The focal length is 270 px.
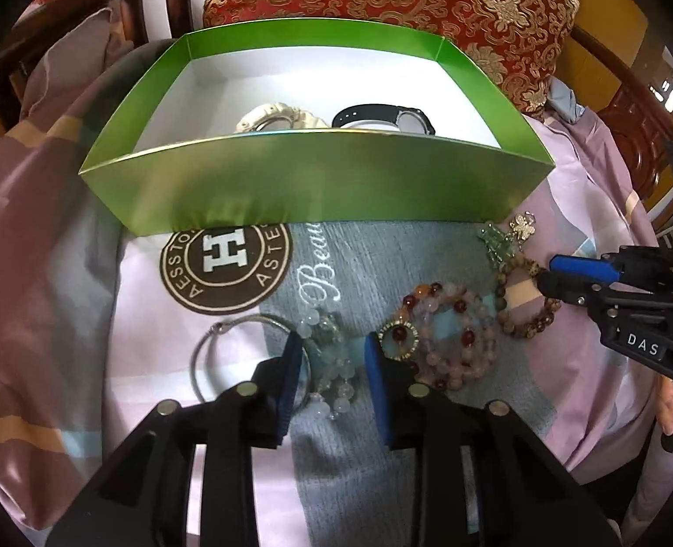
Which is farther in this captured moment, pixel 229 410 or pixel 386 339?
pixel 386 339

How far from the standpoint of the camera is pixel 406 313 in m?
0.14

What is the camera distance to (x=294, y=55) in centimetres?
20.7

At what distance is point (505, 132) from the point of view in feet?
0.50

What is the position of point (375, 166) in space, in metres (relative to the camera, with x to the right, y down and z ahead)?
(0.019, -0.051, 0.120)

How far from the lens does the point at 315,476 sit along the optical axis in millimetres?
101

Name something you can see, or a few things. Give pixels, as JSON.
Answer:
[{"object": "thin silver bangle", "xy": [227, 343]}, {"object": "pale translucent bead bracelet", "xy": [333, 369]}]

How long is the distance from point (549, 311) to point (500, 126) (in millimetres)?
144

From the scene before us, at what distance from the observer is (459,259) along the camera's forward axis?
164 millimetres

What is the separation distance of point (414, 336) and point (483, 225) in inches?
4.11

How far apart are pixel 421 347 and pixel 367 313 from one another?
0.04m

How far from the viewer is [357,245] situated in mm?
161

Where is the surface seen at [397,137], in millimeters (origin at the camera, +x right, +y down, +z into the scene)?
(26, -58, 102)

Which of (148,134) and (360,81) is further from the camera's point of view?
(360,81)

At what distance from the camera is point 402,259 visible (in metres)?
0.16

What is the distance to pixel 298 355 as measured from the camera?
0.11 meters

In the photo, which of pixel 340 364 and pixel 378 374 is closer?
pixel 378 374

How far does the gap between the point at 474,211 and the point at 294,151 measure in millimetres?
126
